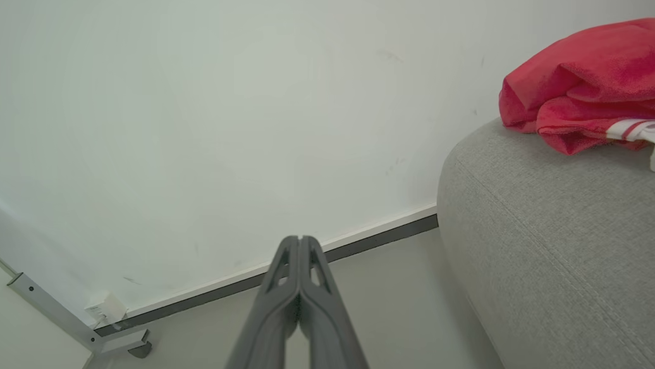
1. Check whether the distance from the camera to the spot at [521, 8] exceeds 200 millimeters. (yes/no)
Yes
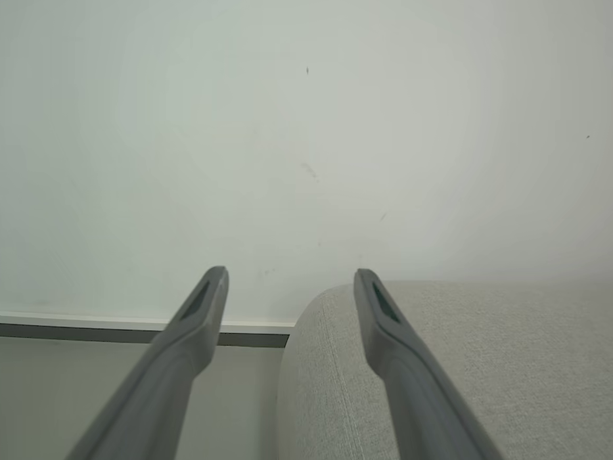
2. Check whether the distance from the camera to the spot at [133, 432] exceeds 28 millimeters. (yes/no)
Yes
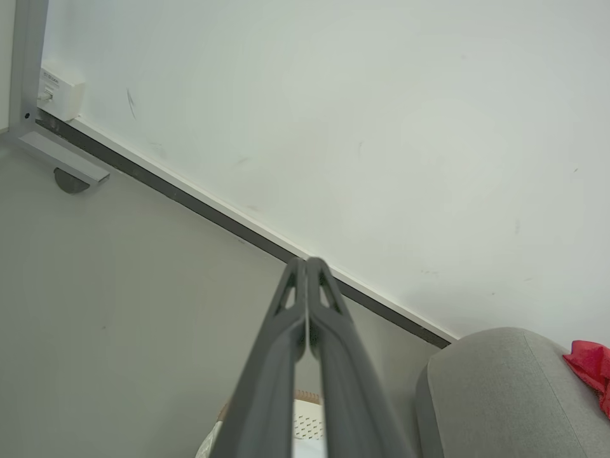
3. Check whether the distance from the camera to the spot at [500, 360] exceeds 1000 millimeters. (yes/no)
No
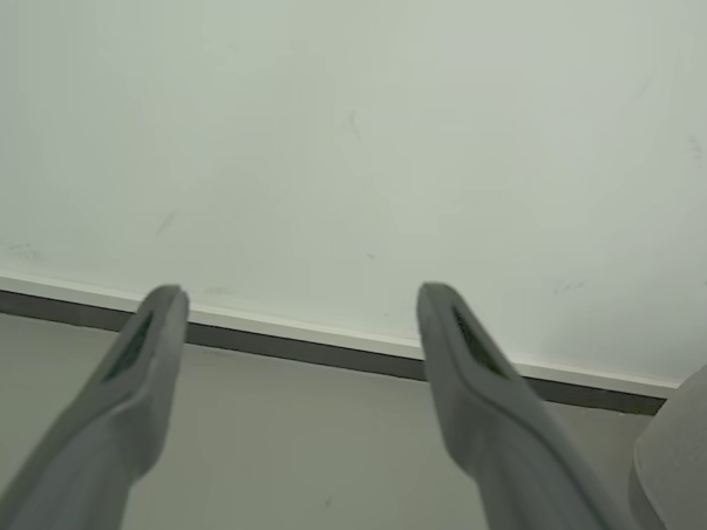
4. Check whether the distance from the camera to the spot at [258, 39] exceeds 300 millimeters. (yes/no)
Yes
